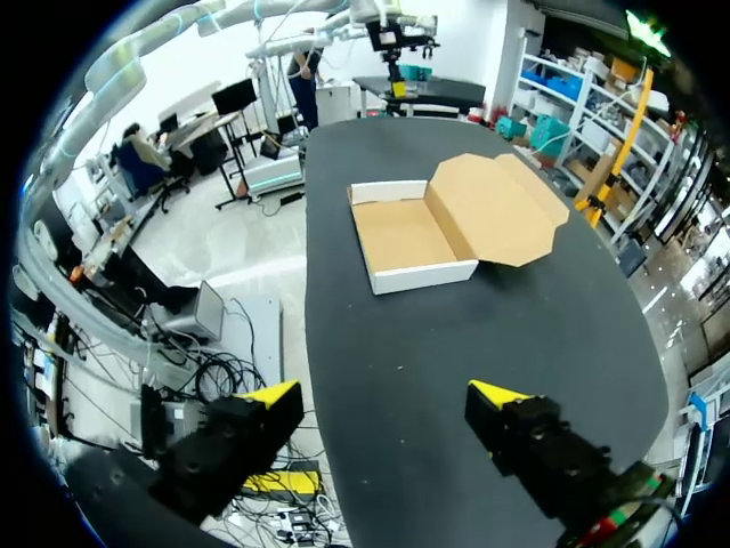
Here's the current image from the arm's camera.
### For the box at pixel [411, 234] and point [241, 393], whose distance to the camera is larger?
point [241, 393]

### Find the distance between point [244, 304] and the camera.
41.3 in

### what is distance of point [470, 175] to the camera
14.4 in

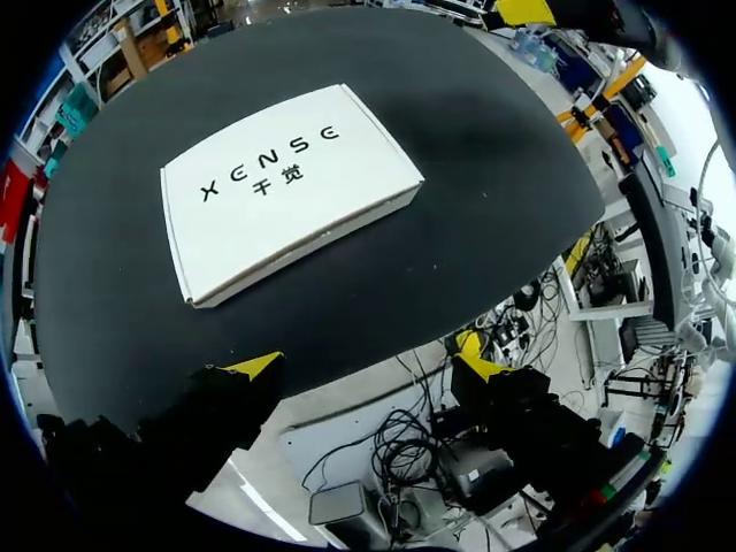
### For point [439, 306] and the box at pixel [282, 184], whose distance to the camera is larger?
point [439, 306]

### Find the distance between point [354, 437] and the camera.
29.3 in

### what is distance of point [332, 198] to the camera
6.4 in

